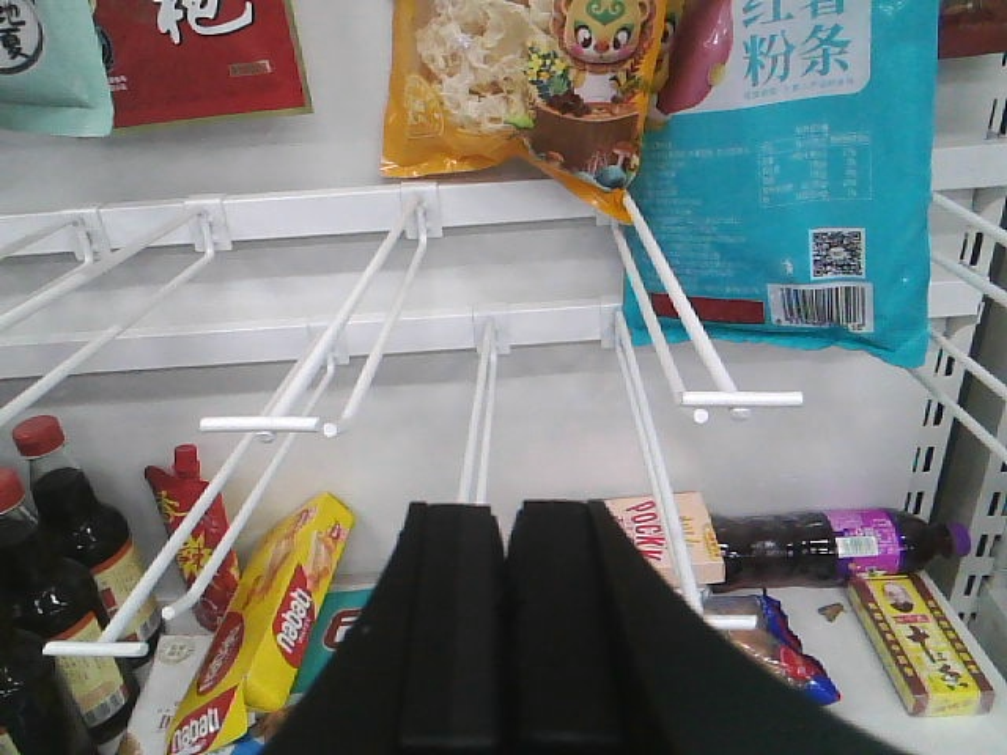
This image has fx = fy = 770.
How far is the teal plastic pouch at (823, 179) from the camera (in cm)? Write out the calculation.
True size ≈ 15.7 cm
Edge pixels: (640, 173), (929, 183)
Apparent size = sqrt((929 - 640)^2 + (183 - 173)^2) = 289 px
Distance from the camera = focal length * true size / apparent size = 770 * 15.7 / 289 = 41.8 cm
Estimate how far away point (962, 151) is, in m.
0.521
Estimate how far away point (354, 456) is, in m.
0.670
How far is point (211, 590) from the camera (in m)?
0.651
